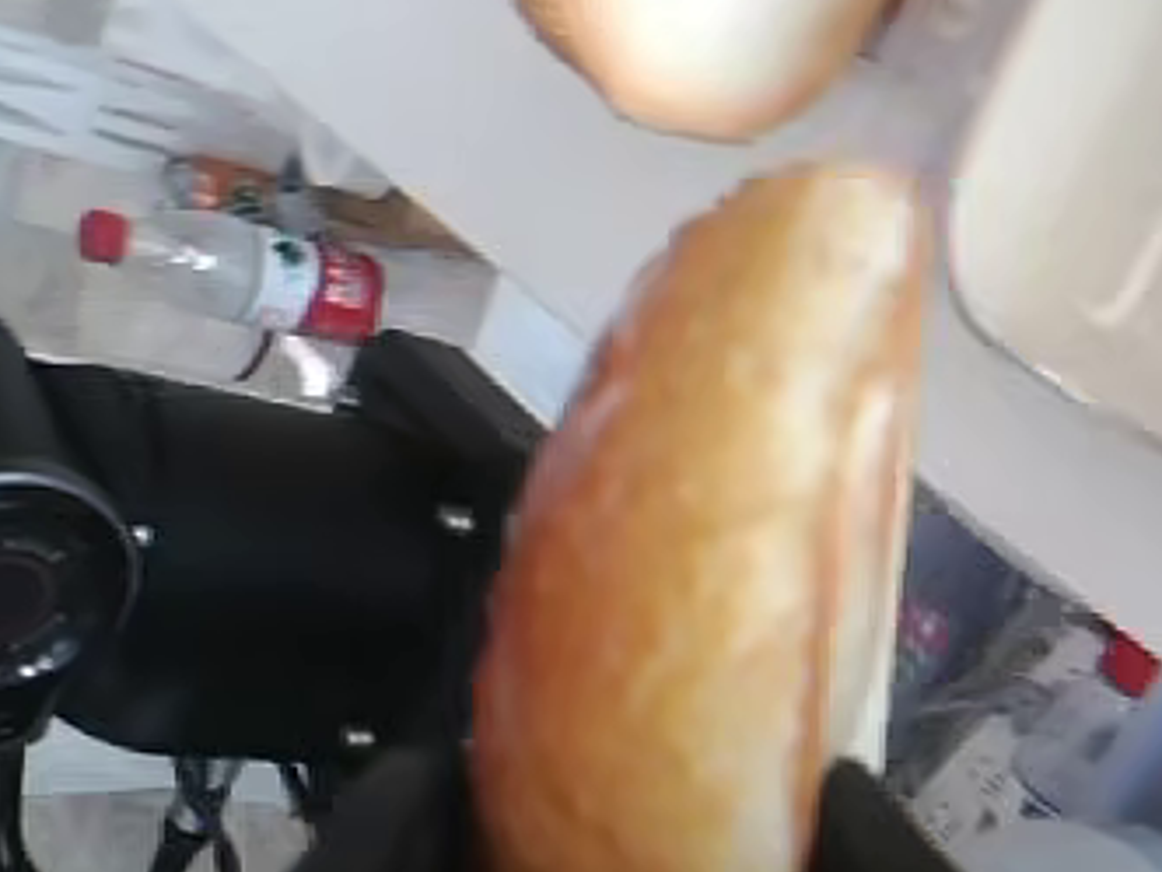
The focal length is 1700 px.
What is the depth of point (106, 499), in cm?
40.0
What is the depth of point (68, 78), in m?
1.275
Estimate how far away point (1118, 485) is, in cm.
33.3
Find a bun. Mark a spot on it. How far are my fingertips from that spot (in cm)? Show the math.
Where the fingertips would meet: pixel (616, 868), depth: about 12.2 cm
Bun: pixel (687, 660), depth: about 9.8 cm
Forward = object depth - fingertip depth = 9.8 - 12.2 = -2.4 cm
Right of the fingertips: about 0.4 cm
Down from the fingertips: about -1.7 cm
Total distance = sqrt(forward^2 + right^2 + down^2) = sqrt((-2.4)^2 + 0.4^2 + (-1.7)^2) = 3.0 cm
